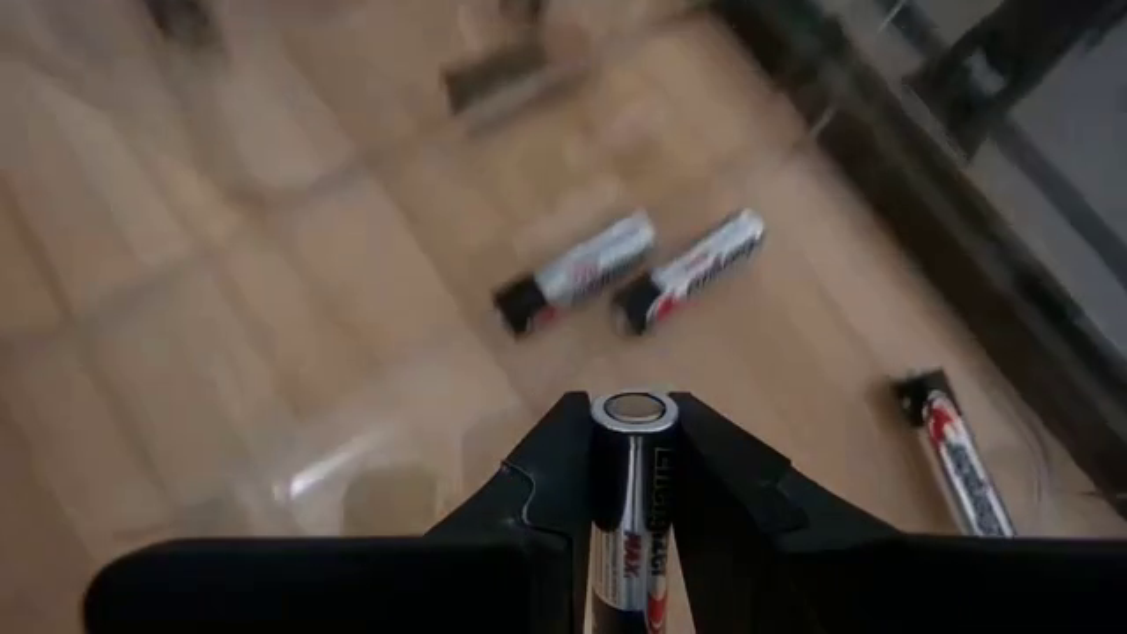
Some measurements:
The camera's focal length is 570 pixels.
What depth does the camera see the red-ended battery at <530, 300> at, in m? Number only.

0.169

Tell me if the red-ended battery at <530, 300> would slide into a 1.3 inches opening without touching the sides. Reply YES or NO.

YES

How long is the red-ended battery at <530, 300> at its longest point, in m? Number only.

0.054

